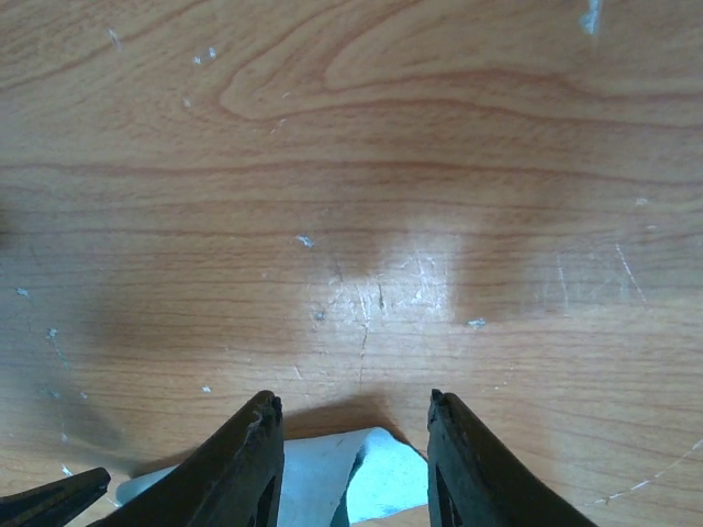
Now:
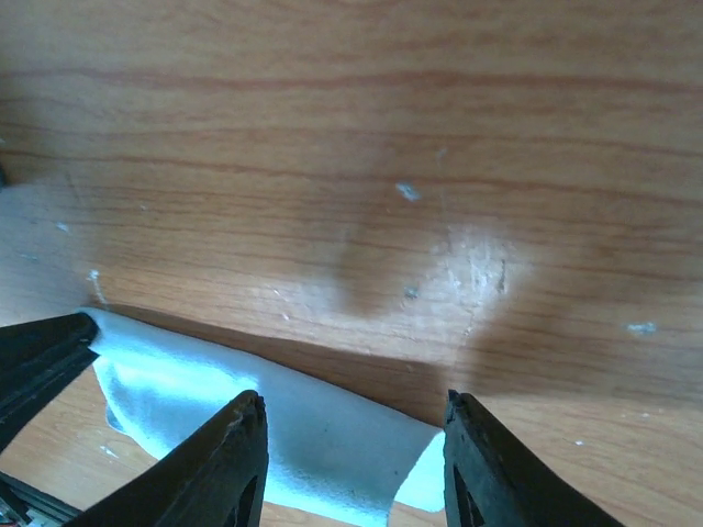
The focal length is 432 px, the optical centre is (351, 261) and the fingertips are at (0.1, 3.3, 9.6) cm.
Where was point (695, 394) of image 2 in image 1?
[521, 366]
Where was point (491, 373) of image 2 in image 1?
[388, 373]
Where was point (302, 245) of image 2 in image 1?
[234, 287]
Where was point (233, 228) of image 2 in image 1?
[178, 279]
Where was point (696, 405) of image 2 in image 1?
[524, 374]
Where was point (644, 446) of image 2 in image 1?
[501, 413]
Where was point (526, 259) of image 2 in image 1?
[393, 281]
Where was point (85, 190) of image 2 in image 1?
[46, 258]
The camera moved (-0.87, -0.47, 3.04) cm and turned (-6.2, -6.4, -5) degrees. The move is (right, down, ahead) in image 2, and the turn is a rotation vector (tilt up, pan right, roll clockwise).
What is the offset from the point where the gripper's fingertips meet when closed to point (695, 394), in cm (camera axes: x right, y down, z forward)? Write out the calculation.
In image 1: (521, 366)
Lens distortion: small
Corrected for the turn = (521, 366) rotated by (6.2, 6.4, 5) degrees = (567, 338)
Disparity in x = 567 − 695 = -128 px
Pixels from centre = 567 − 351 = 216 px
Depth = (focal length × move right − pixels from centre × move ahead) ÷ disparity = (432 × (-0.87) − 216 × 3.04) ÷ (-128) = (-375.84 − 656.64) ÷ (-128) = -1032.48 ÷ (-128) = 8.1 cm
Right of the camera = (x − centre x) × depth ÷ focal length = (695 − 351) × 8.1 ÷ 432 = 6.5 cm
Down from the camera = (y − centre y) × depth ÷ focal length = (394 − 261) × 8.1 ÷ 432 = 2.5 cm
From the fingertips = (right, down, depth) − fingertips = (6.5, 2.5, 8.1) − (0.1, 3.3, 9.6) = (6.4, -0.8, -1.5) cm
Between the fingers? no
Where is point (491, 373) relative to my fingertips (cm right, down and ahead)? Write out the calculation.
In image 1: (388, 373)
Lens distortion: small
Corrected for the turn = (388, 373) rotated by (6.2, 6.4, 5) degrees = (428, 330)
Disparity in x = 428 − 491 = -63 px
Pixels from centre = 428 − 351 = 77 px
Depth = (focal length × move right − pixels from centre × move ahead) ÷ disparity = (432 × (-0.87) − 77 × 3.04) ÷ (-63) = (-375.84 − 234.08) ÷ (-63) = -609.92 ÷ (-63) = 9.7 cm
Right of the camera = (x − centre x) × depth ÷ focal length = (491 − 351) × 9.7 ÷ 432 = 3.1 cm
Down from the camera = (y − centre y) × depth ÷ focal length = (373 − 261) × 9.7 ÷ 432 = 2.5 cm
From the fingertips = (right, down, depth) − fingertips = (3.1, 2.5, 9.7) − (0.1, 3.3, 9.6) = (3.0, -0.8, 0.1) cm
Between the fingers? maybe
